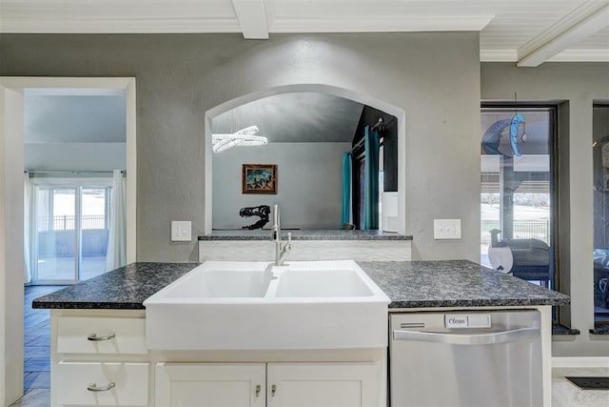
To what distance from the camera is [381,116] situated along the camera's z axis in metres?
3.27

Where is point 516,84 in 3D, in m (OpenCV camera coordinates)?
(1.57, -0.88, 2.52)

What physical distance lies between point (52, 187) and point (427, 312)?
658 cm

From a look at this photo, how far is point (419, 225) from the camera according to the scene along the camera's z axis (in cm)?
204

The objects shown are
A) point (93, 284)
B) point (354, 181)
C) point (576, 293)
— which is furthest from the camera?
point (354, 181)

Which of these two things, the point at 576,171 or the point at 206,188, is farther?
the point at 576,171

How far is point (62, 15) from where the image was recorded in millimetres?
1927

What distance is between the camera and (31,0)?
178cm

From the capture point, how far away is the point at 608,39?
2268 millimetres

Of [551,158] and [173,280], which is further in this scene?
[551,158]

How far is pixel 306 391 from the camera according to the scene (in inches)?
47.7

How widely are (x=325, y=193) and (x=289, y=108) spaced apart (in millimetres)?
1642

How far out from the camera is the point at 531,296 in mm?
1266

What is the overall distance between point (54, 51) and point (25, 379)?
228cm

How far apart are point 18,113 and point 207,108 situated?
1182 millimetres

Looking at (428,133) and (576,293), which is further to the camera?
(576,293)

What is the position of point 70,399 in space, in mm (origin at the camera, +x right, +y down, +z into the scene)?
(-842, 706, 1228)

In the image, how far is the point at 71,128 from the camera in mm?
5309

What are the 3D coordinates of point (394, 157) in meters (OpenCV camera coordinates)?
(0.71, -0.36, 2.68)

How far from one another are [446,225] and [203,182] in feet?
4.81

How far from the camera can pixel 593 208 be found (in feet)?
8.54

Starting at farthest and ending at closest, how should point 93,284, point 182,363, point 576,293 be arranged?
point 576,293, point 93,284, point 182,363

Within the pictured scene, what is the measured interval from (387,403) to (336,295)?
0.60 meters
